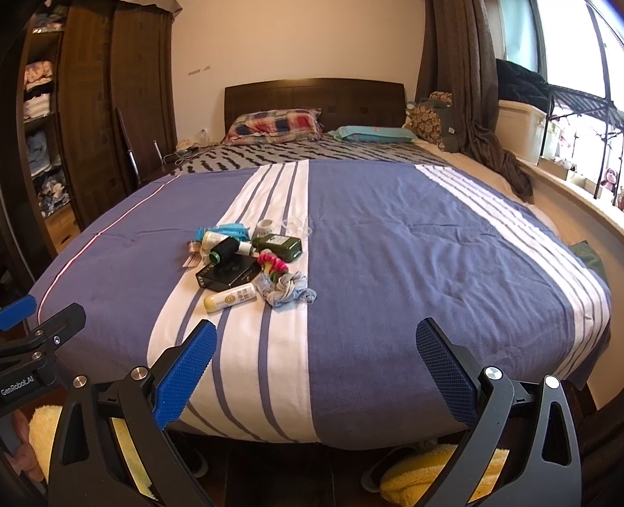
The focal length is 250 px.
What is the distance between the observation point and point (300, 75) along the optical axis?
160.3 centimetres

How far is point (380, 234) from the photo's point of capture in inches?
16.71

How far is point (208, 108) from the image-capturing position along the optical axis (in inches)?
68.38

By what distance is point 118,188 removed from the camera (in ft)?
4.14

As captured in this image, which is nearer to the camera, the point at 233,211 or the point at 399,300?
the point at 399,300

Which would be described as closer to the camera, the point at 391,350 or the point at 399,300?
the point at 391,350

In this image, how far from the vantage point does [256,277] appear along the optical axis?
34.2cm

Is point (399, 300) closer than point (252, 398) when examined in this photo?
No

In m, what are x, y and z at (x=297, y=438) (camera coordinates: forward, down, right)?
(0.252, 0.239, -0.019)

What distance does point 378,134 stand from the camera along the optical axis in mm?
1445

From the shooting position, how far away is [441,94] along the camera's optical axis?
135.5cm

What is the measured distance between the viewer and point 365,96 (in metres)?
1.63

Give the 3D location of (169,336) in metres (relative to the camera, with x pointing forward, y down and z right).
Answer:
(0.253, 0.101, -0.175)

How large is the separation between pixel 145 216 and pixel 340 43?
1931 mm

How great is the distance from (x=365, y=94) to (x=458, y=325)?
1936 mm

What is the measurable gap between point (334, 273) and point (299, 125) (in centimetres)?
141.6

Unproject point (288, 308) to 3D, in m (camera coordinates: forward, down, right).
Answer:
(0.286, 0.065, -0.028)

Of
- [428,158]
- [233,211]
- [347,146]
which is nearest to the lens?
[233,211]

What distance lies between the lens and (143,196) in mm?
733

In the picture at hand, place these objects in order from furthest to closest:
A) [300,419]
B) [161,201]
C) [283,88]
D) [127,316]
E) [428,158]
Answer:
1. [283,88]
2. [428,158]
3. [161,201]
4. [127,316]
5. [300,419]

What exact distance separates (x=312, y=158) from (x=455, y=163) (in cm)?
75.9

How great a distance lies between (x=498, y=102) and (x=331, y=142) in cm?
110.4

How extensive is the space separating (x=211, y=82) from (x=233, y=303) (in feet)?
7.08
